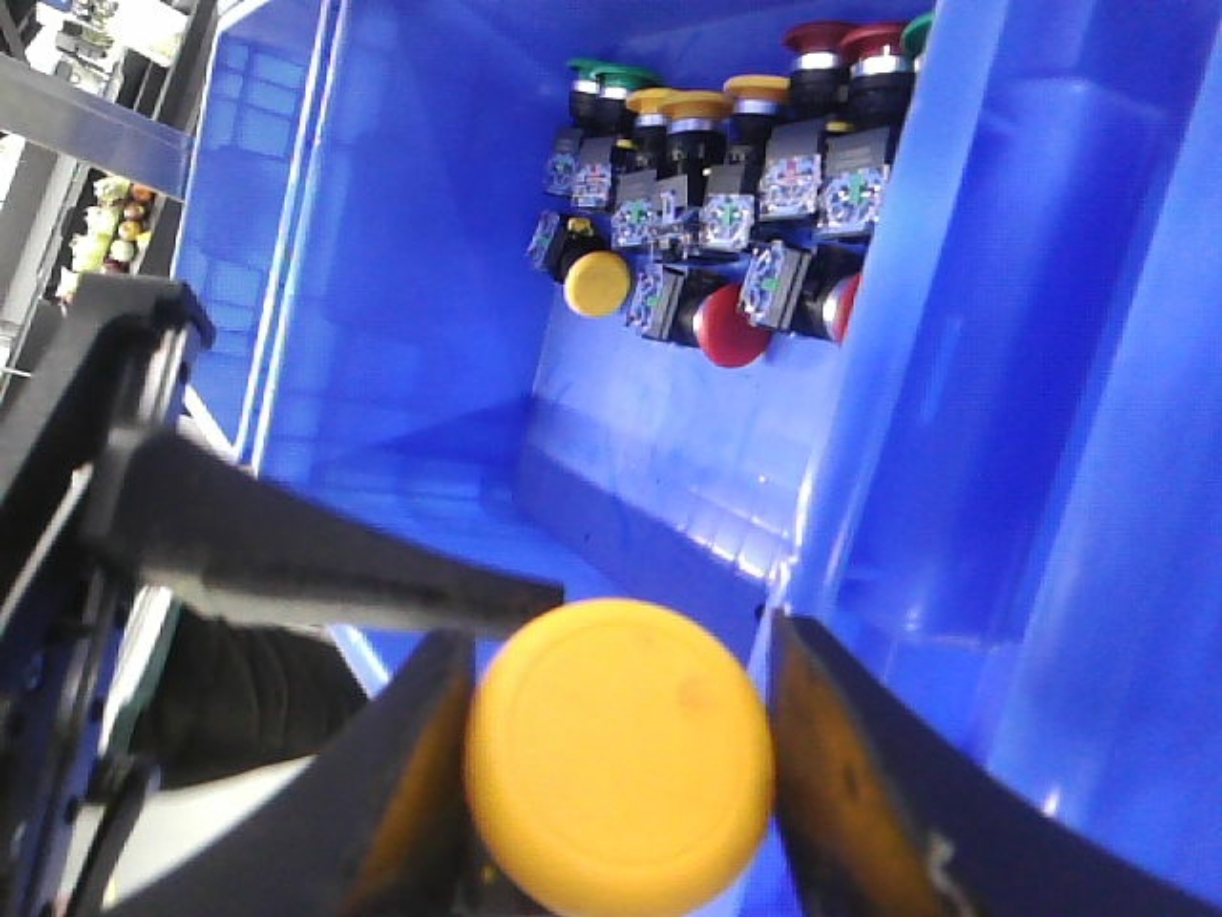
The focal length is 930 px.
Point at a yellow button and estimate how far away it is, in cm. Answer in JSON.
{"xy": [621, 749], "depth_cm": 10.7}
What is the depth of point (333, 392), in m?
0.505
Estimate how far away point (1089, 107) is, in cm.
18.5
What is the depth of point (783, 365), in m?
0.395
